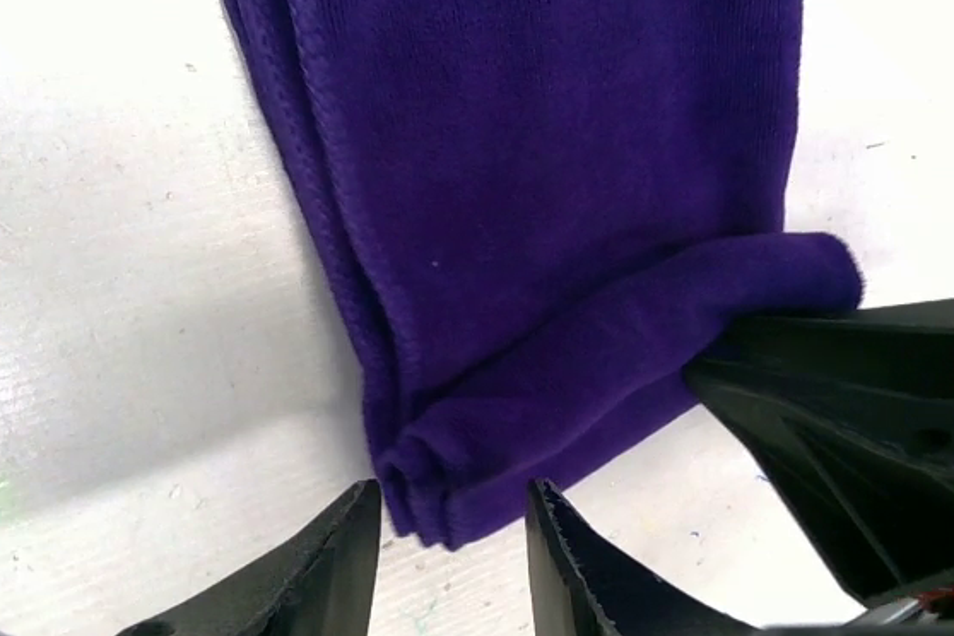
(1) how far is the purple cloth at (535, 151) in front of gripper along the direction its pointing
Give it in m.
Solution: The purple cloth at (535, 151): 0.08 meters.
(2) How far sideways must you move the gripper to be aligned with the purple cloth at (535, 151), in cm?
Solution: About 2 centimeters to the right.
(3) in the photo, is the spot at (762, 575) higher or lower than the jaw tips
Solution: In the photo, the spot at (762, 575) appears lower than the jaw tips.
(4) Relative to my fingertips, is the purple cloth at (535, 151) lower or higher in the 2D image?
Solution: The purple cloth at (535, 151) is higher in the 2D image.
